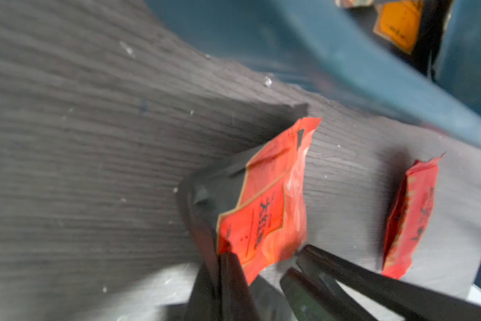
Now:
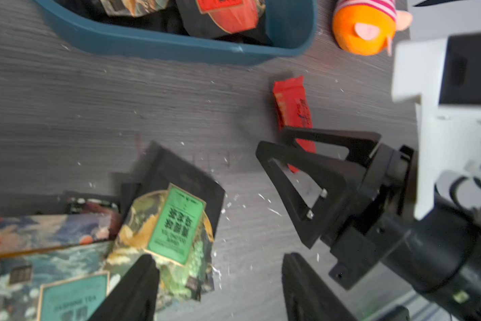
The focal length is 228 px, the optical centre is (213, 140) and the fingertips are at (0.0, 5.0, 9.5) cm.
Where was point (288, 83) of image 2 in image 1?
[427, 164]
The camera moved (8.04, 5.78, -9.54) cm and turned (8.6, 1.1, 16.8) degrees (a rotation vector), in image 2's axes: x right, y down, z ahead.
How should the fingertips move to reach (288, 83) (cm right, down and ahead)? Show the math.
Same point in image 1: (427, 164)
Lens distortion: small
With the camera's turn undone = (427, 164) rotated by (-8.6, -1.1, -16.8) degrees = (423, 136)
Shift in x = 423 - 288 = 135 px
Pixels from centre = 423 - 213 = 210 px
Depth = (focal length * move right - pixels from centre * move ahead) / shift = (228 * 8.04 - 210 * (-9.54)) / 135 = (1833.12 - (-2003.4)) / 135 = 3836.52 / 135 = 28.4 cm
Right of the camera ≈ 9.3 cm
Down from the camera ≈ -6.6 cm
Offset = (right, down, depth) - fingertips = (9.3, -6.6, 28.4) - (0.0, 5.0, 9.5) = (9.3, -11.6, 18.9) cm
Between the fingers? no
